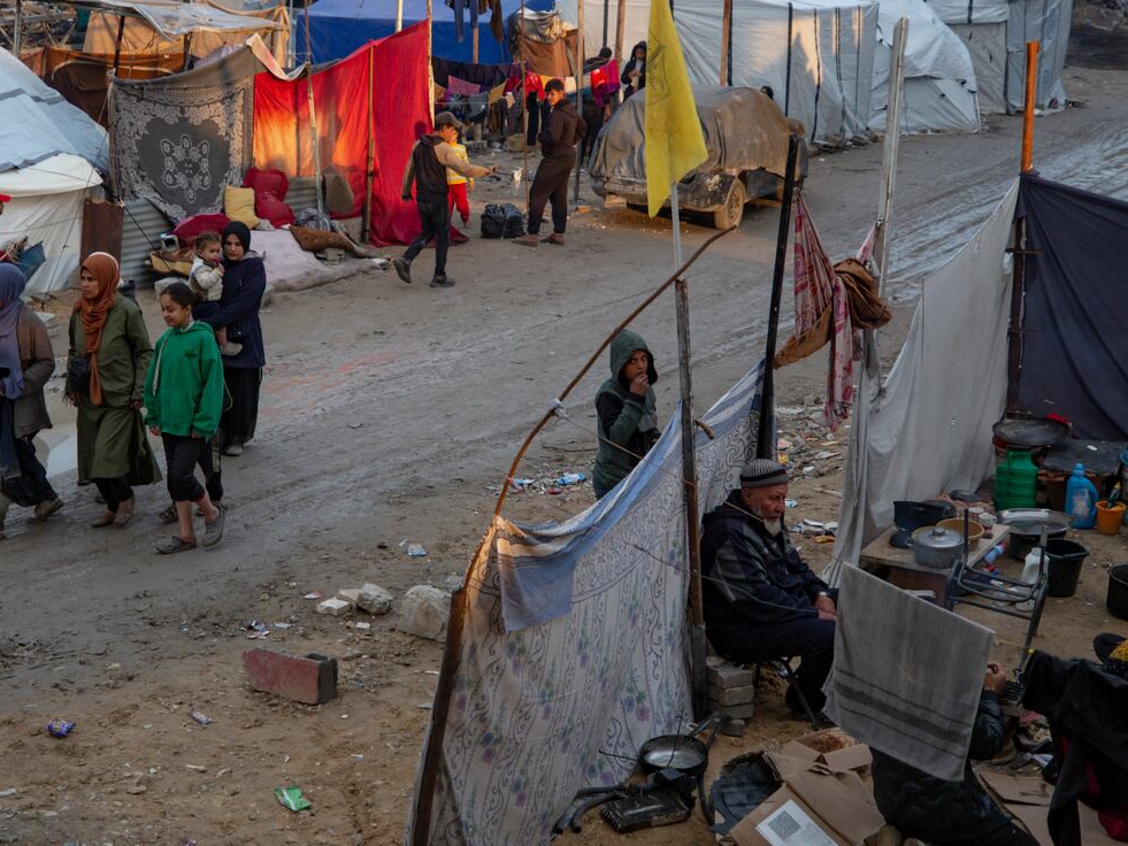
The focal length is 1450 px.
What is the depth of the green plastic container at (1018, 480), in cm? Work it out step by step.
Edges: (1015, 449), (1015, 508)
True size: about 34.2 cm
Size in the image = 508 - 449 = 59 px
Depth = focal length * true size / size in the image = 1450 * 34.2 / 59 = 840.5 cm
